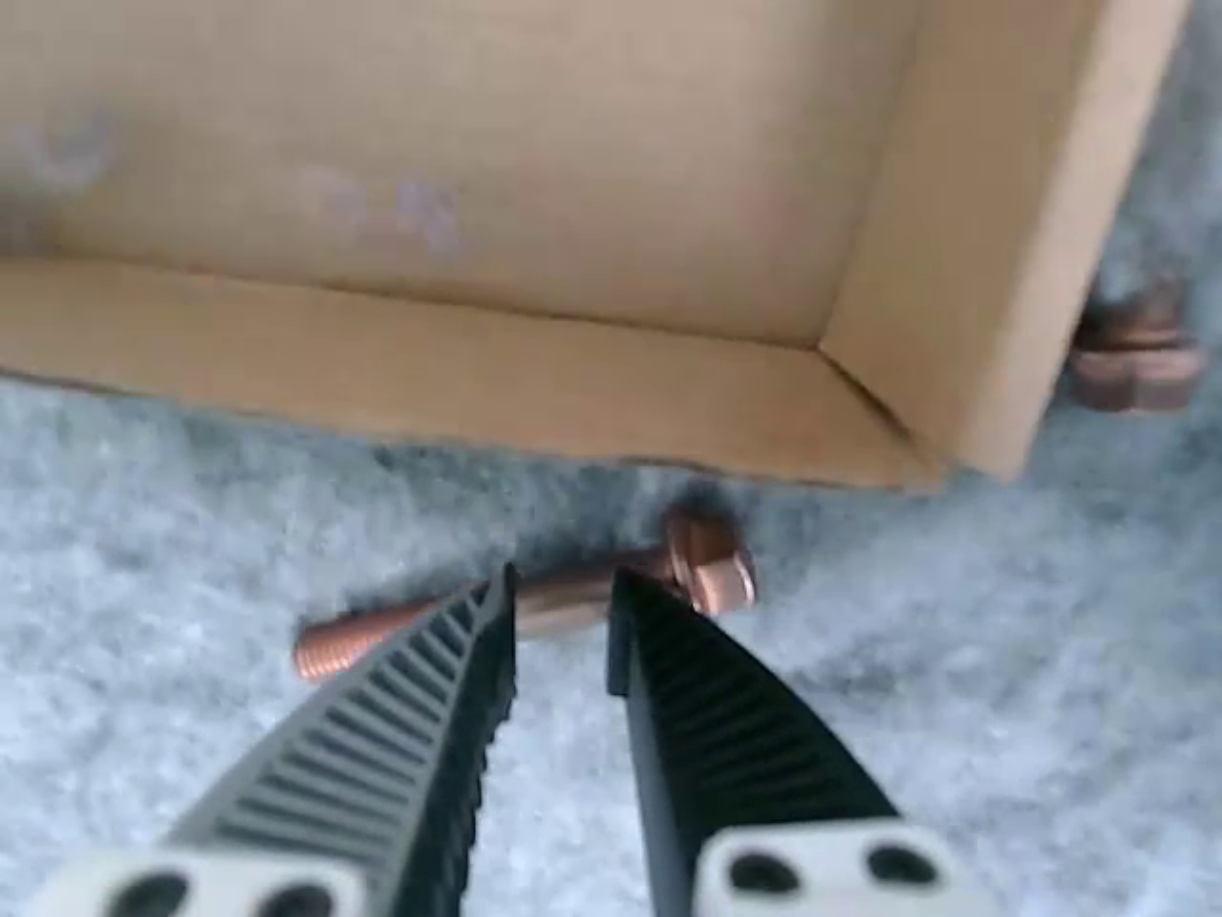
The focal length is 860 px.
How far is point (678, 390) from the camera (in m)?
0.113
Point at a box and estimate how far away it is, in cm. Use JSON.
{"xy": [760, 237], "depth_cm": 11.6}
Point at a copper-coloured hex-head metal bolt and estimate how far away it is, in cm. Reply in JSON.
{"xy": [701, 562], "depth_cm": 13.4}
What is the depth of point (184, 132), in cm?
11.3
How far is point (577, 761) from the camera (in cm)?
15.9
